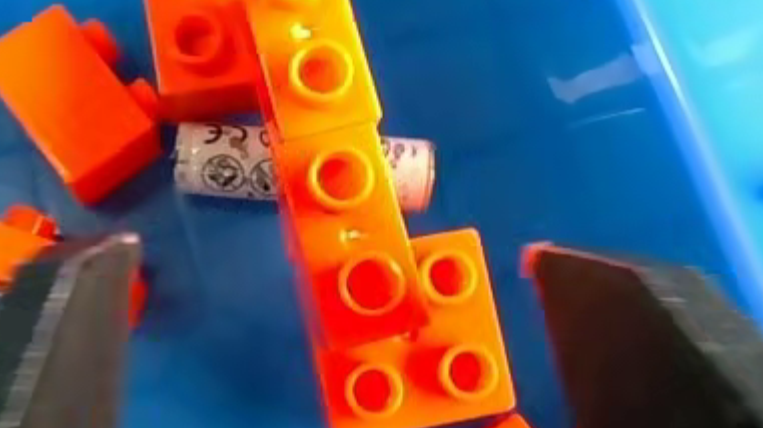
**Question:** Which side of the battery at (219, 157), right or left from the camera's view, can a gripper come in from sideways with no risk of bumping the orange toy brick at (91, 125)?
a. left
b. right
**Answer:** b

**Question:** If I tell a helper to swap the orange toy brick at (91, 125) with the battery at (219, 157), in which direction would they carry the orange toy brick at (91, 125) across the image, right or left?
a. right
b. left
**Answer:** a

